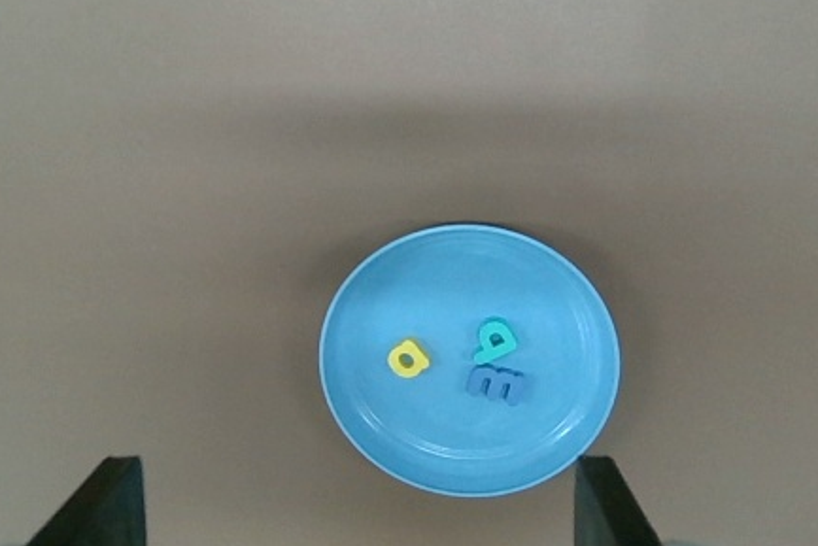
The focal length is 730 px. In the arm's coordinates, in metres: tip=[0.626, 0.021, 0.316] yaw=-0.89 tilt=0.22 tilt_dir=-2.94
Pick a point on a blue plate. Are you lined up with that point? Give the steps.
Blue plate: at (443, 427)
Where the gripper would land: (442, 153)
Error right in the image ≈ 0.001 m
Error up in the image ≈ -0.193 m
Image right, in the arm's axes = (cos(yaw), sin(yaw)) = (cos(-0.89), sin(-0.89)) = (0.629, -0.777)
Image up, in the arm's axes = (-sin(yaw), cos(yaw)) = (0.777, 0.629)
Move = error right · image right + error up · image up = 0.001 · (0.629, -0.777) + (-0.193) · (0.777, 0.629) = (-0.149, -0.122) m
Goal = tip + move = (0.626, 0.021) + (-0.149, -0.122) = (0.477, -0.101) m
Length of the move = √((-0.149)² + (-0.122)²) = 0.193 m
Lined up (within 0.02 m)? 0.193 ≥ 0.02, so no
